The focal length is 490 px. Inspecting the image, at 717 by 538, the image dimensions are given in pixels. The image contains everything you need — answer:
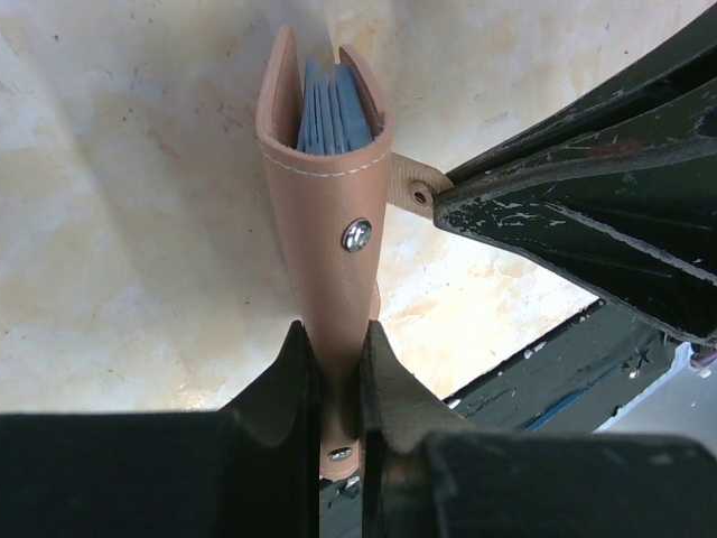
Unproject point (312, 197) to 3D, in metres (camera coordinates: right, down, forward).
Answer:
(-0.008, -0.012, 0.081)

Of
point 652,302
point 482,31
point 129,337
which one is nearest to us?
point 652,302

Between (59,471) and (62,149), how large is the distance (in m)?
0.12

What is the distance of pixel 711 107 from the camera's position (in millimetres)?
89

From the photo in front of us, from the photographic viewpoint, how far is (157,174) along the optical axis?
0.450 feet

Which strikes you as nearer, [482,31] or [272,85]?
[272,85]

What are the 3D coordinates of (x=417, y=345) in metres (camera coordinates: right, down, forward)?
(0.027, 0.036, 0.228)

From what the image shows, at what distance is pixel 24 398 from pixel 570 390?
0.30 metres

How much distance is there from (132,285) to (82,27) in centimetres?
7.1

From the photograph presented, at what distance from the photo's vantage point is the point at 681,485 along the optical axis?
31 mm

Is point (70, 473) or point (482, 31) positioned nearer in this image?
point (70, 473)

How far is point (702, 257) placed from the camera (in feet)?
0.37

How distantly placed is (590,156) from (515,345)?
183mm

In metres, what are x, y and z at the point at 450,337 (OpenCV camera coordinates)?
(0.045, 0.034, 0.240)

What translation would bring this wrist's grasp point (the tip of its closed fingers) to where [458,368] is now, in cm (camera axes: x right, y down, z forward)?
(5.7, 3.2, 10.4)

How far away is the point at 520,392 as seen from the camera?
293mm

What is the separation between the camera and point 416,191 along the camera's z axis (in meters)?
0.14

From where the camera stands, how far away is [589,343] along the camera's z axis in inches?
12.31

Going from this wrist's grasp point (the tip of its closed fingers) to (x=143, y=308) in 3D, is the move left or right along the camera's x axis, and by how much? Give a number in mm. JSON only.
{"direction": "left", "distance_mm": 62}

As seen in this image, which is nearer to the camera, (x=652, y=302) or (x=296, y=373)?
(x=296, y=373)

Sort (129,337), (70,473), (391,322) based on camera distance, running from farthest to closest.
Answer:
(391,322) → (129,337) → (70,473)

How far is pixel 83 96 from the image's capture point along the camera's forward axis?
0.12 m

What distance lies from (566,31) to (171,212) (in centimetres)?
17.3

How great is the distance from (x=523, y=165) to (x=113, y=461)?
11.6 cm

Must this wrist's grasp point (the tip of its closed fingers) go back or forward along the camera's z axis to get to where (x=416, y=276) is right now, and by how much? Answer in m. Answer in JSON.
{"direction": "forward", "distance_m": 0.061}

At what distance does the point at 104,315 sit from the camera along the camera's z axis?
0.14 meters

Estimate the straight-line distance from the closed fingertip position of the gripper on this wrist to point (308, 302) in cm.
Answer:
5.4
